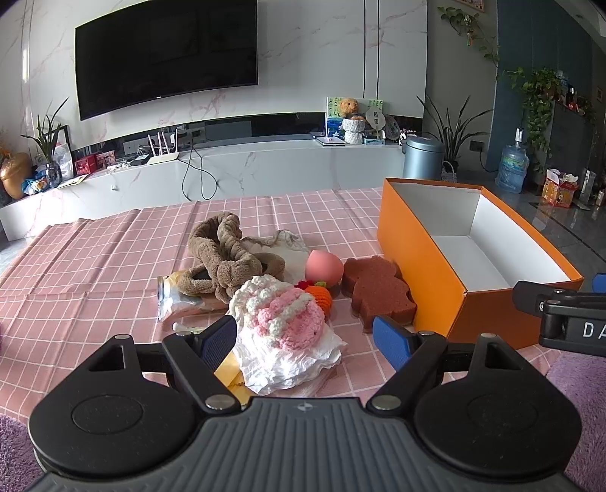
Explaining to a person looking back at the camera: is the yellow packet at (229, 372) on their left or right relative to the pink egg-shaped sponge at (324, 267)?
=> right
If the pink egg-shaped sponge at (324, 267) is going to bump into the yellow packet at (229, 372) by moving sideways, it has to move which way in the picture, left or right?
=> left
